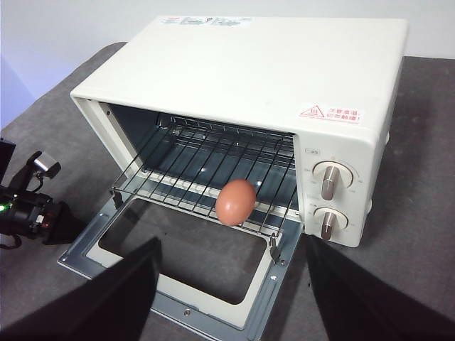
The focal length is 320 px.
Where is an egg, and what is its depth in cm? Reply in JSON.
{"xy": [236, 200], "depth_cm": 37.1}
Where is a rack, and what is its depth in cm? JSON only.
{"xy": [185, 160], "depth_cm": 55.2}
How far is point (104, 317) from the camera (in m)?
0.079
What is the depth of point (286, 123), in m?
0.286
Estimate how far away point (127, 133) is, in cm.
45.3
